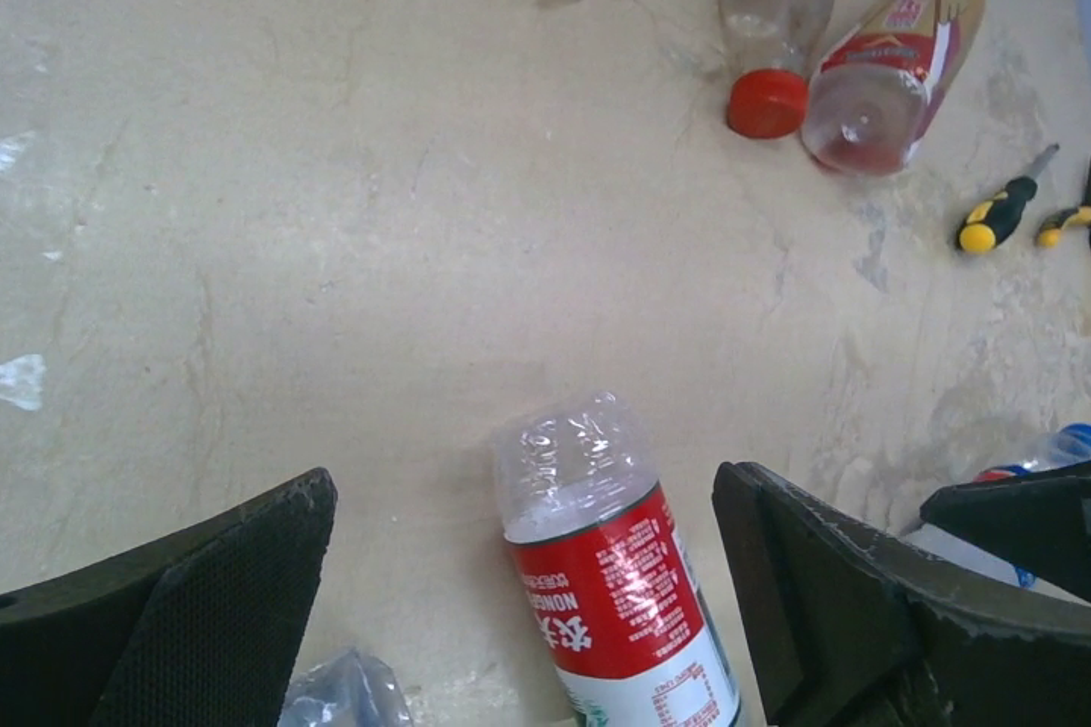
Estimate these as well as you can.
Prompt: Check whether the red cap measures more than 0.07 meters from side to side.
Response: Nope

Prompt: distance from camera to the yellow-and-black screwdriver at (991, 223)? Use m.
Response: About 0.429 meters

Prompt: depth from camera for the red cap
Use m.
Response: About 0.336 meters

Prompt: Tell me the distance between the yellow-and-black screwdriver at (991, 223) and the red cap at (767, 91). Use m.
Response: About 0.206 meters

